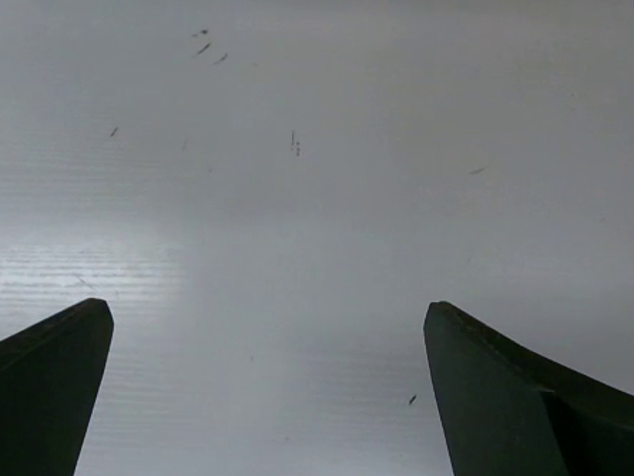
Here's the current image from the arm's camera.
Report the depth value at the spot at pixel (543,442). approx. 8.3 centimetres
How far away from the viewer does the spot at pixel (269,17) sit? approx. 37.3 centimetres
What distance separates the spot at pixel (76,439) from the camera? approx. 12.5 centimetres
